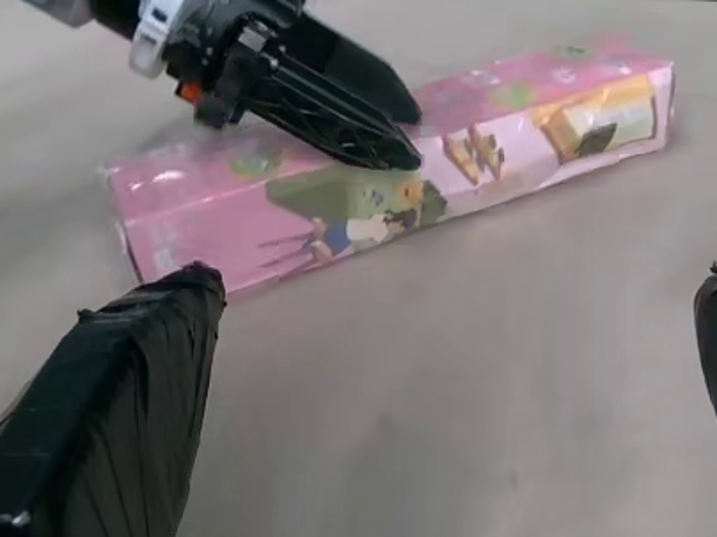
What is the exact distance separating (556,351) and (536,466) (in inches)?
1.96

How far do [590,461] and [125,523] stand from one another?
0.579 feet

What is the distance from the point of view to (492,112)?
11.92 inches

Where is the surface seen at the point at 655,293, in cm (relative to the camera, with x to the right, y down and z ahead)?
(11.6, 1.0, 26.7)

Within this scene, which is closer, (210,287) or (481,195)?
(210,287)

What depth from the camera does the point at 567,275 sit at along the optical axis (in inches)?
11.01

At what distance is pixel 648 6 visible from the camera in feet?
1.61

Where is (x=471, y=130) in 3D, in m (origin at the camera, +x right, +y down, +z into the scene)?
(0.049, -0.060, 0.297)

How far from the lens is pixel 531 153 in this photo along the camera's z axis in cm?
31.1

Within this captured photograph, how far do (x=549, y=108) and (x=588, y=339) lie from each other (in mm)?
112

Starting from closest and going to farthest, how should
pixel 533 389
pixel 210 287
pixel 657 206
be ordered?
pixel 210 287
pixel 533 389
pixel 657 206

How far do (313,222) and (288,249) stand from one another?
0.049ft

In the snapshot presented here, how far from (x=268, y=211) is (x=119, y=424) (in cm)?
21.6

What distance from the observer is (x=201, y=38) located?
0.830ft

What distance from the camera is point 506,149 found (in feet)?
1.01

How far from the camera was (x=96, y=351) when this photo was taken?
0.07 metres

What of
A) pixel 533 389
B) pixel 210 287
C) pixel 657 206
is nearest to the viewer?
pixel 210 287

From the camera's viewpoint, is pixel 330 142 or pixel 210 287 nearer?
pixel 210 287

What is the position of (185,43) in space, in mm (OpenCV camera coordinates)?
(-63, -82, 253)

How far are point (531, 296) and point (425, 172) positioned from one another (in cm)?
7.0

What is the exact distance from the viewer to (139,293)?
91 millimetres

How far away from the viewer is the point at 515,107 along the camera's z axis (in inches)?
12.02
